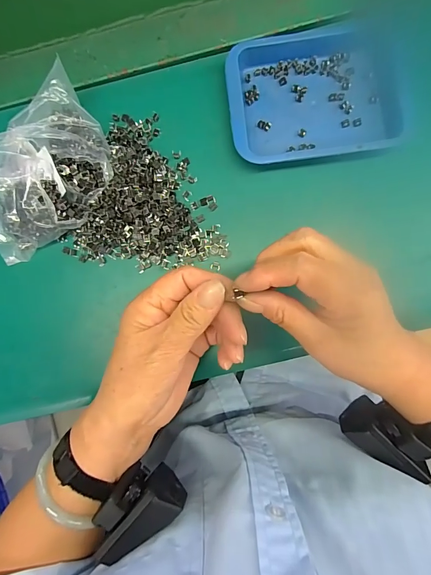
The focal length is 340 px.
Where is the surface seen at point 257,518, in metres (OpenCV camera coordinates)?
(0.025, 0.139, 0.219)

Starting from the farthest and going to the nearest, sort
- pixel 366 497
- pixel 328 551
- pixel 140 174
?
1. pixel 140 174
2. pixel 366 497
3. pixel 328 551

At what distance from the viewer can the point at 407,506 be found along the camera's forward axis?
235 mm

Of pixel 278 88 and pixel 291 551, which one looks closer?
pixel 291 551

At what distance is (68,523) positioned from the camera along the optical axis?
257 millimetres

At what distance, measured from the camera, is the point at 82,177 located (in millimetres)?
306

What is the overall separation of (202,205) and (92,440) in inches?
8.40

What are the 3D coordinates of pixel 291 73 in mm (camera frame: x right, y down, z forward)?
(73, -208, 322)

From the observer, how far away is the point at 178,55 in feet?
1.07

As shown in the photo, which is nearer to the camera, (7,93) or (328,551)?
(328,551)

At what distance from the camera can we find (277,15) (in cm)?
32.4

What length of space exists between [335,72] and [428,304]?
0.23 meters

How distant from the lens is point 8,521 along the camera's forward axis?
26.5 cm

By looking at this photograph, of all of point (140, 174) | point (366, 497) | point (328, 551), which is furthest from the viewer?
point (140, 174)

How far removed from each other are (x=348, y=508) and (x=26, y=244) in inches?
13.30

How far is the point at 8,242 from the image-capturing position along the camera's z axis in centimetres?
31.1

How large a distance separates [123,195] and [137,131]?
7.0 cm

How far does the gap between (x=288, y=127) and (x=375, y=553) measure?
32.5 cm

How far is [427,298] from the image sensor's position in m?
0.32

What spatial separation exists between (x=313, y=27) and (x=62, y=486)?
0.45 metres

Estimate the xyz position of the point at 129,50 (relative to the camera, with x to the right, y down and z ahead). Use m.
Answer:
(-0.086, -0.236, 0.326)

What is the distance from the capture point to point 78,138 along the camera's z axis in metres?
0.30

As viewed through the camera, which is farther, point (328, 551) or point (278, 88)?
point (278, 88)
